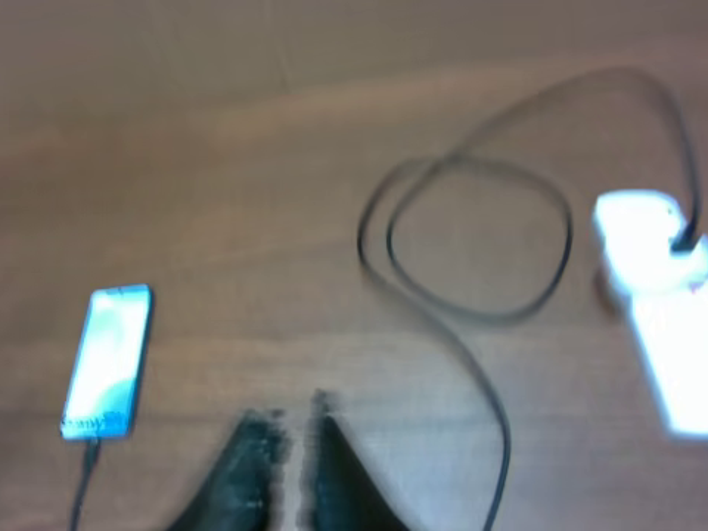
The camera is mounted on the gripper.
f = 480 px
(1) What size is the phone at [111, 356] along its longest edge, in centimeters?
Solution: 16.2
